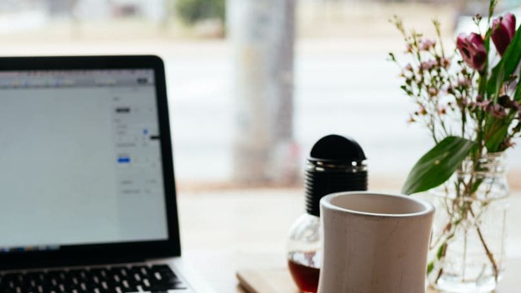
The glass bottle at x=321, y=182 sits 970 mm from the camera.
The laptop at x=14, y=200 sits 1071 mm from the camera.
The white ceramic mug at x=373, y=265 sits 875 mm from the camera.
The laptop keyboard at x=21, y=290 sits 1004 mm from the camera.
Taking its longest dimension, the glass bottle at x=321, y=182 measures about 133 mm.
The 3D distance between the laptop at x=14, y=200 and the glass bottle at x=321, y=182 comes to 291 mm.
